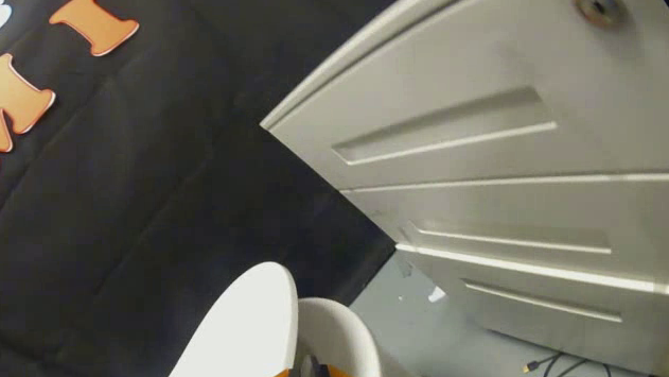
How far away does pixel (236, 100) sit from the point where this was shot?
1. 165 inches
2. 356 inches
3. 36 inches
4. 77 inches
3
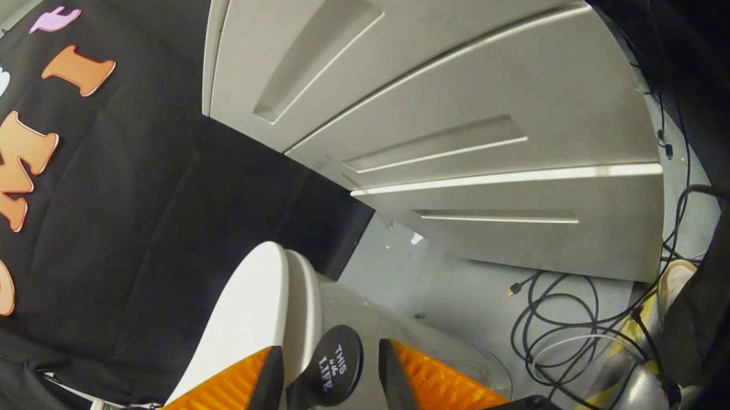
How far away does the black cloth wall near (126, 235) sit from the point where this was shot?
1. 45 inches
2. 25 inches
2
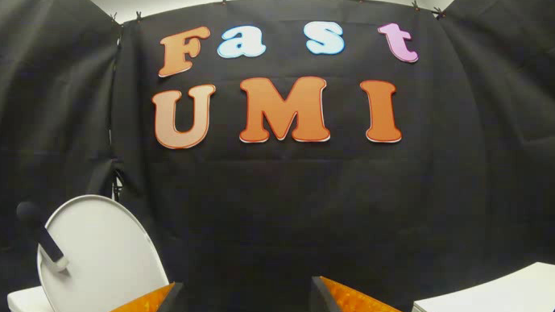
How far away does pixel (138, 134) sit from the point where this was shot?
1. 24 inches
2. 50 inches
2
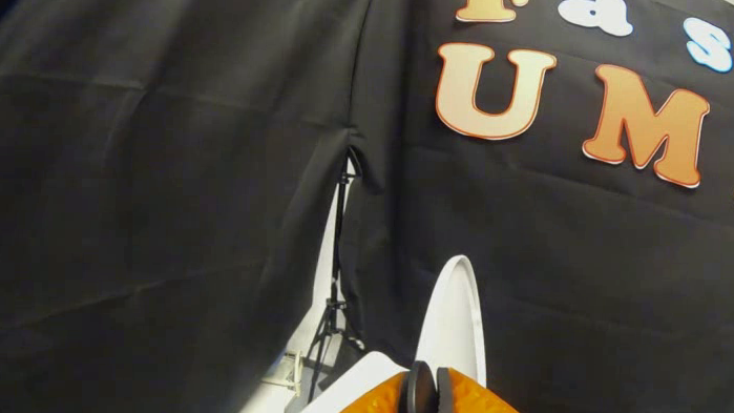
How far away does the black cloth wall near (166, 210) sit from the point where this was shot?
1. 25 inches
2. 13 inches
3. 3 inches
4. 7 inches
1
